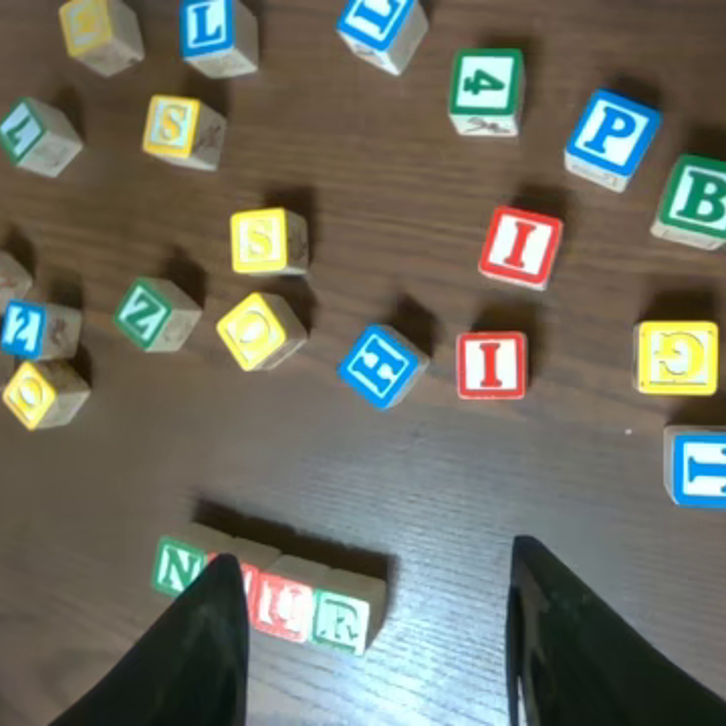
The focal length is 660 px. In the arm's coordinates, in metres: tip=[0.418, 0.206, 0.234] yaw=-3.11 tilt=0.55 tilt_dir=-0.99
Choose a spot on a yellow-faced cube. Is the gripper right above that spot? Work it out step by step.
Yellow-faced cube: at (676, 343)
Where the gripper would land: (509, 446)
Error right in the picture: about 0.072 m
Error up in the picture: about 0.048 m
Picture right, in the arm's axes = (cos(yaw), sin(yaw)) = (cos(-3.11), sin(-3.11)) = (-1.000, -0.032)
Picture up, in the arm's axes = (-sin(yaw), cos(yaw)) = (0.032, -1.000)
Move = error right * picture right + error up * picture up = 0.072 * (-1.000, -0.032) + 0.048 * (0.032, -1.000) = (-0.070, -0.050) m
Target = tip + move = (0.418, 0.206) + (-0.070, -0.050) = (0.348, 0.156) m
Distance to move = sqrt((-0.070)^2 + (-0.050)^2) = 0.086 m
Lined up (within 0.02 m)? 0.086 >= 0.02, so no
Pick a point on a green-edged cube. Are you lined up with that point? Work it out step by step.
Green-edged cube: at (708, 190)
Where the gripper would land: (509, 446)
Error right in the picture: about 0.085 m
Error up in the picture: about 0.110 m
Picture right, in the arm's axes = (cos(yaw), sin(yaw)) = (cos(-3.11), sin(-3.11)) = (-1.000, -0.032)
Picture up, in the arm's axes = (-sin(yaw), cos(yaw)) = (0.032, -1.000)
Move = error right * picture right + error up * picture up = 0.085 * (-1.000, -0.032) + 0.110 * (0.032, -1.000) = (-0.081, -0.113) m
Target = tip + move = (0.418, 0.206) + (-0.081, -0.113) = (0.337, 0.093) m
Distance to move = sqrt((-0.081)^2 + (-0.113)^2) = 0.139 m
Lined up (within 0.02 m)? 0.139 >= 0.02, so no
